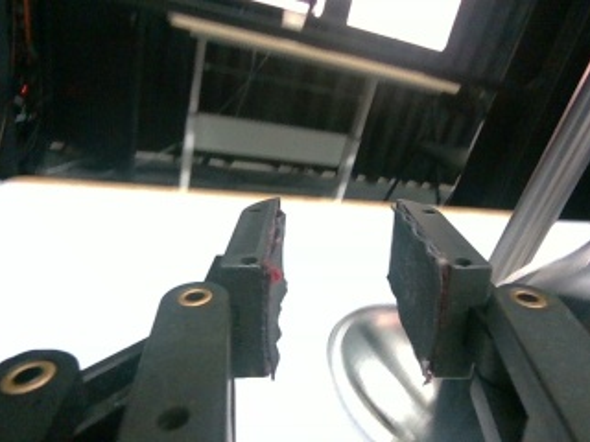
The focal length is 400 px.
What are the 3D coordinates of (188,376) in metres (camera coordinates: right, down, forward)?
(-0.014, 0.020, 0.052)

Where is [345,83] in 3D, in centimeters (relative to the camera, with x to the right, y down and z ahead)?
(23.8, -64.4, 187.3)

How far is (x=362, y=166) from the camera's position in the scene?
2.07 m

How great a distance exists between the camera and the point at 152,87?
187.8cm

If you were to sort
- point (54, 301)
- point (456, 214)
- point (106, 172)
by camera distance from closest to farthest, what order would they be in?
point (54, 301) → point (456, 214) → point (106, 172)

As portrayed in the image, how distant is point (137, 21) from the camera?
4.406 feet

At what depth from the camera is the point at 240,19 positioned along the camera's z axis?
975mm

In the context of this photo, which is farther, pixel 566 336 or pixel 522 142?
pixel 522 142

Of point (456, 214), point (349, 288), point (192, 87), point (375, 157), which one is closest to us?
point (349, 288)

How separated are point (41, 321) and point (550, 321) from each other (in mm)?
242

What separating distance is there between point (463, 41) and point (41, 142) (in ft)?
6.97

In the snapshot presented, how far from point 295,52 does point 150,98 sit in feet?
3.16

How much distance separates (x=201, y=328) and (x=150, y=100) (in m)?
2.05

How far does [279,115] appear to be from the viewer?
1.86 m

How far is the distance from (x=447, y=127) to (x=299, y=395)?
81.37 inches

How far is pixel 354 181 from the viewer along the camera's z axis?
2106 millimetres

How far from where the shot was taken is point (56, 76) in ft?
5.55

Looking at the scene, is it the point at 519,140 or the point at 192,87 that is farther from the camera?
the point at 192,87

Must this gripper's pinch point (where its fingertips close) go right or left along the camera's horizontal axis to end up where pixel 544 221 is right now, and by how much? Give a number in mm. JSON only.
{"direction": "right", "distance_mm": 107}

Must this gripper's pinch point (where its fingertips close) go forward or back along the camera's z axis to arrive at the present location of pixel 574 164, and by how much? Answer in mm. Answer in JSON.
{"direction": "forward", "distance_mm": 65}

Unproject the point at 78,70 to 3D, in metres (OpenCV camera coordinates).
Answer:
(-0.864, -0.600, 1.600)

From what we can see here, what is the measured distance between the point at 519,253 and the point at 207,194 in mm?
335

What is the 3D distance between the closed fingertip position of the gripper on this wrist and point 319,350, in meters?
0.16

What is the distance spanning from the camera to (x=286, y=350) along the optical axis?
242mm

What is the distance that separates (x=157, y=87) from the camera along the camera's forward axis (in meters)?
1.89

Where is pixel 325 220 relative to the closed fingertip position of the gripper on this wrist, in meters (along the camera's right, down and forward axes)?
(0.021, -0.003, 0.314)

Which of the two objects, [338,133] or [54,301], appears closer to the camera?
[54,301]
